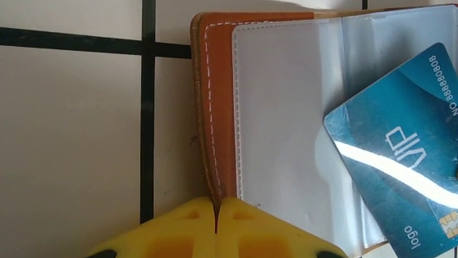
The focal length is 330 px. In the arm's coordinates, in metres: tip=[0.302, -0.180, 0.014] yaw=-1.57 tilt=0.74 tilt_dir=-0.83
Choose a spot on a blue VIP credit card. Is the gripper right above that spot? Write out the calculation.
Blue VIP credit card: at (404, 133)
Going straight down, the gripper lands at: (205, 209)
Gap right in the picture ~ 0.077 m
Gap up in the picture ~ 0.021 m
Picture right, in the arm's axes = (cos(yaw), sin(yaw)) = (cos(-1.57), sin(-1.57)) = (0.001, -1.000)
Picture up, in the arm's axes = (-sin(yaw), cos(yaw)) = (1.000, 0.001)
Move = gap right * picture right + gap up * picture up = 0.077 * (0.001, -1.000) + 0.021 * (1.000, 0.001) = (0.021, -0.077) m
New position = tip + move = (0.302, -0.180) + (0.021, -0.077) = (0.323, -0.257) m
Length of the move = sqrt(0.021**2 + (-0.077)**2) = 0.080 m
Lined up (within 0.02 m)? 0.080 >= 0.02, so no
